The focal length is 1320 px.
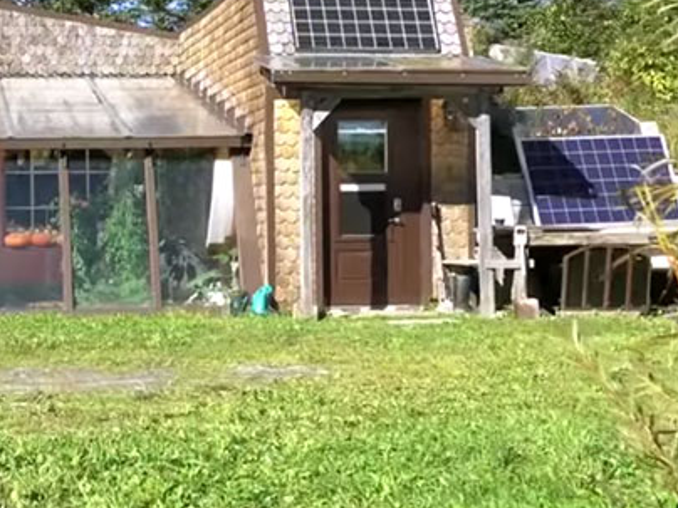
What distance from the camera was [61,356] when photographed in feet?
34.5

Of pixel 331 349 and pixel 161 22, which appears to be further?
pixel 161 22

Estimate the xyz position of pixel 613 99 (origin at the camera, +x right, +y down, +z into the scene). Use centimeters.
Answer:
(400, -228, 1993)

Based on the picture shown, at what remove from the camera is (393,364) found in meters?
9.99

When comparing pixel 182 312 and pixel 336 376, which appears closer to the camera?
pixel 336 376

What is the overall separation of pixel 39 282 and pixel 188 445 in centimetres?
786

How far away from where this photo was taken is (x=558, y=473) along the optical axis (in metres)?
5.81

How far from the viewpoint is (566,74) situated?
71.1 feet

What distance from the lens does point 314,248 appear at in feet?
45.2

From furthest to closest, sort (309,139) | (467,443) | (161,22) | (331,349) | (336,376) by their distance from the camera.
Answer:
1. (161,22)
2. (309,139)
3. (331,349)
4. (336,376)
5. (467,443)

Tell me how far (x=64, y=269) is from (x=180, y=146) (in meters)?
1.87

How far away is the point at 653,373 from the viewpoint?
239cm

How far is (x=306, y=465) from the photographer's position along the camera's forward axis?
599cm

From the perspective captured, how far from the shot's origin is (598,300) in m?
14.9

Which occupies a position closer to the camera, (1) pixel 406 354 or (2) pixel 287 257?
(1) pixel 406 354

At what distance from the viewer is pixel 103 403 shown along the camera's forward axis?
807cm

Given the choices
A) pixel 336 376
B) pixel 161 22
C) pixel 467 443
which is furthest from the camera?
pixel 161 22

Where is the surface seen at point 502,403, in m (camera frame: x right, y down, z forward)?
(0.95, 0.88, 8.01)

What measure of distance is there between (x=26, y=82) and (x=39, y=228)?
3.11m

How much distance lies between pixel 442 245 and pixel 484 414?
7.49 metres

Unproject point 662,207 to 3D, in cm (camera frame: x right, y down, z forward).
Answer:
(57, -9, 241)

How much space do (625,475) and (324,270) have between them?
8893 millimetres

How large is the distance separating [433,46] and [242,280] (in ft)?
11.4
